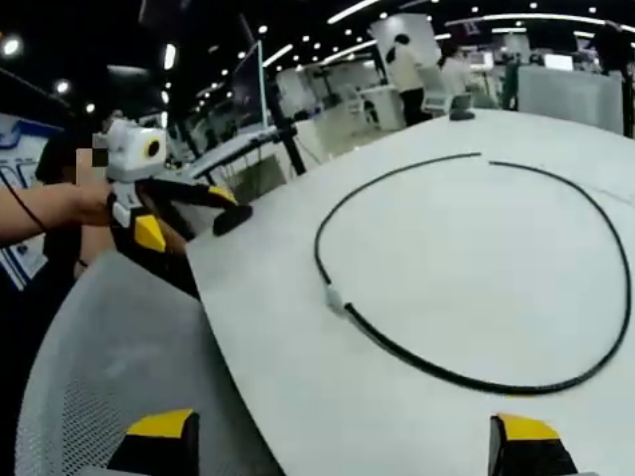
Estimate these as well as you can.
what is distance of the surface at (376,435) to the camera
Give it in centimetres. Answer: Approximately 15.5 centimetres.
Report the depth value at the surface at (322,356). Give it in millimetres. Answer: Somewhere near 231 millimetres.
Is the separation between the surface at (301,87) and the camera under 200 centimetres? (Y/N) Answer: N
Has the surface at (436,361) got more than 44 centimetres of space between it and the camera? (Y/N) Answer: N
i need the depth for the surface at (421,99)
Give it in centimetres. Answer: Maybe 302.7 centimetres.
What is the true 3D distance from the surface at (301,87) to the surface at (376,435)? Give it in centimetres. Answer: They're about 622.7 centimetres apart.
